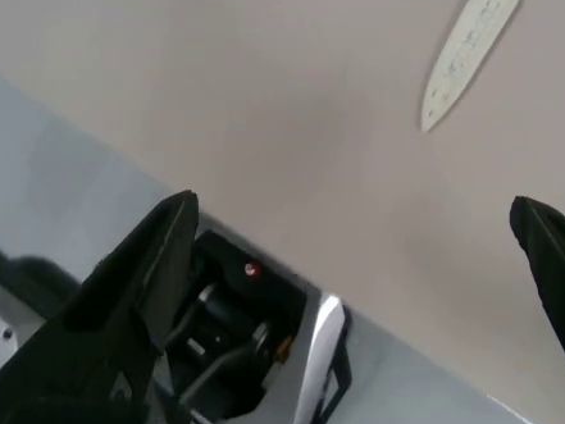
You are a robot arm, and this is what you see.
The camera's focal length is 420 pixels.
The scene depth at the point at (277, 53) is 13 inches.
Taking depth into account, the point at (302, 237) and the point at (554, 68) are 8 inches apart.
Seen from the camera, the point at (459, 326) lies at a depth of 11 inches.
The distance of the point at (461, 283) from the point at (277, 53) is about 8 inches.
In the real scene, the point at (282, 36) and the point at (365, 100) are separated by 3 inches, point to point.
Comparing the point at (554, 68) and the point at (282, 36), the more distant object is the point at (282, 36).
